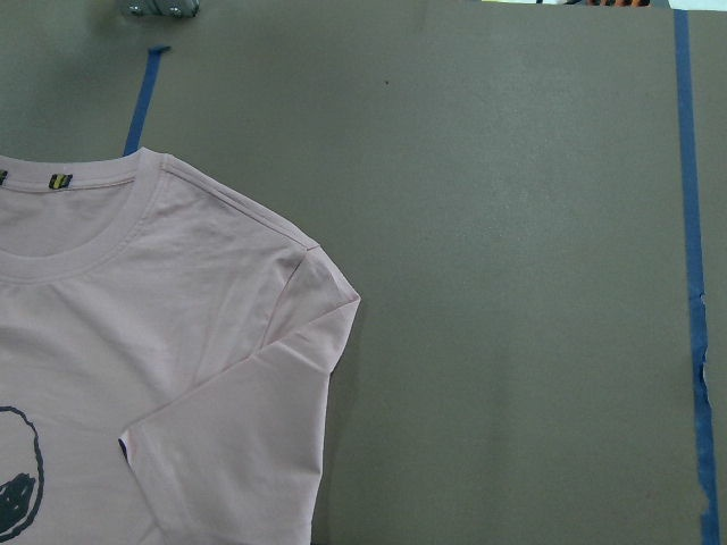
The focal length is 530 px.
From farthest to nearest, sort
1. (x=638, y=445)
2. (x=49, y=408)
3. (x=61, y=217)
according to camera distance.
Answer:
(x=61, y=217) > (x=49, y=408) > (x=638, y=445)

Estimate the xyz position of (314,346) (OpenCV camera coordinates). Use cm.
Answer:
(-3.3, 5.0, 34.3)

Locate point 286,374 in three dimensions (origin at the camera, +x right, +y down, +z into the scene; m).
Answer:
(-0.050, 0.067, 0.339)

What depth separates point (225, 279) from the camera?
1.184 feet

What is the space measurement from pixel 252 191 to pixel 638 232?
0.268 m

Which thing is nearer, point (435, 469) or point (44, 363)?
point (435, 469)

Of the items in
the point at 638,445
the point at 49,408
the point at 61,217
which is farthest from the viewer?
the point at 61,217

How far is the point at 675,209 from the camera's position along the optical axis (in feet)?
1.166

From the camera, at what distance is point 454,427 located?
324 millimetres

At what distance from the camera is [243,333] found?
35.0 cm

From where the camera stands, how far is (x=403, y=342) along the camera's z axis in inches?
13.46

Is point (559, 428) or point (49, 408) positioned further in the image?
point (49, 408)

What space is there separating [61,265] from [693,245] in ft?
1.421

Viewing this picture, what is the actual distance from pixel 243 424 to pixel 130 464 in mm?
75

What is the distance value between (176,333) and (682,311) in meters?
0.330

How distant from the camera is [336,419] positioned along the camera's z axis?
33.1 cm

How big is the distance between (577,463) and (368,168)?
0.236 meters

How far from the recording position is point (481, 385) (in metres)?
0.331

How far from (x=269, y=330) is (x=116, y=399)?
0.108 metres

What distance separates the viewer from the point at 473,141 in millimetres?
380

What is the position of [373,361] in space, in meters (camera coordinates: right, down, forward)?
(0.005, 0.059, 0.340)

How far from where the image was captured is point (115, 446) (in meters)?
0.333
